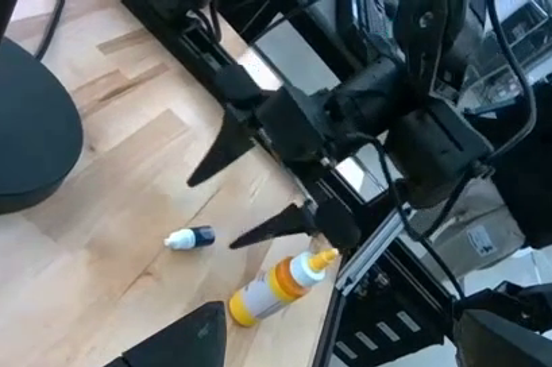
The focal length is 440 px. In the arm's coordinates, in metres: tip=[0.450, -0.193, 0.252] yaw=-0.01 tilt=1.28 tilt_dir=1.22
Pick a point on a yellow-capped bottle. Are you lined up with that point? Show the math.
Yellow-capped bottle: pixel (282, 284)
Spot straight below the gripper: below the image
Gap right in the image ~ 0.117 m
Gap up in the image ~ 0.165 m
Image right, in the arm's axes = (cos(yaw), sin(yaw)) = (cos(-0.01), sin(-0.01)) = (1.000, -0.010)
Image up, in the arm's axes = (-sin(yaw), cos(yaw)) = (0.010, 1.000)
Move = gap right * image right + gap up * image up = 0.117 * (1.000, -0.010) + 0.165 * (0.010, 1.000) = (0.119, 0.164) m
New position = tip + move = (0.450, -0.193) + (0.119, 0.164) = (0.569, -0.029) m
Distance to move = sqrt(0.119**2 + 0.164**2) = 0.203 m
Lined up (within 0.02 m)? 0.203 >= 0.02, so no
